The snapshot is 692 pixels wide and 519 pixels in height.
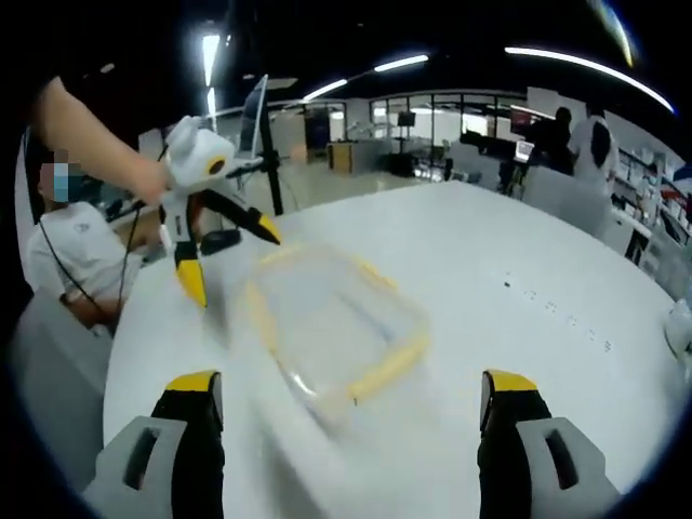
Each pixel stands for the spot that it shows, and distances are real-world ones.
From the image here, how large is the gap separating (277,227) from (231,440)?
0.453 m

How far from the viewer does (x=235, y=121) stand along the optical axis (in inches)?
153.24

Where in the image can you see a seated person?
(70,254)

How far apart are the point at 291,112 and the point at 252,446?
579.4 cm

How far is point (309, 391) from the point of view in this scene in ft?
0.604

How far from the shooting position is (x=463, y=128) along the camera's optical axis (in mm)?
3736

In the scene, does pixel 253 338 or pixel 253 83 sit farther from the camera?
pixel 253 83

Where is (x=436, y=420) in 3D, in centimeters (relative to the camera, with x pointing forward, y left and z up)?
(15.1, -7.3, -13.0)

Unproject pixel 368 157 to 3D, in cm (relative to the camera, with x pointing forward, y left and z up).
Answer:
(429.8, -37.8, 221.7)

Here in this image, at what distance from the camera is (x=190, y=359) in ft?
0.667

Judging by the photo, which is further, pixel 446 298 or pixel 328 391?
pixel 446 298

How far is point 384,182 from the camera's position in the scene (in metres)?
3.830

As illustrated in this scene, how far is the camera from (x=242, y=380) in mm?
191

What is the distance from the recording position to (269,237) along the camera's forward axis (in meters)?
0.310

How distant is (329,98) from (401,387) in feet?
19.598

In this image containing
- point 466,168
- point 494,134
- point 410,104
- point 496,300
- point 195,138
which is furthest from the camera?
point 410,104

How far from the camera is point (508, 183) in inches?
103.00

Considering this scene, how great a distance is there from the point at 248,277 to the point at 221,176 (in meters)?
0.170
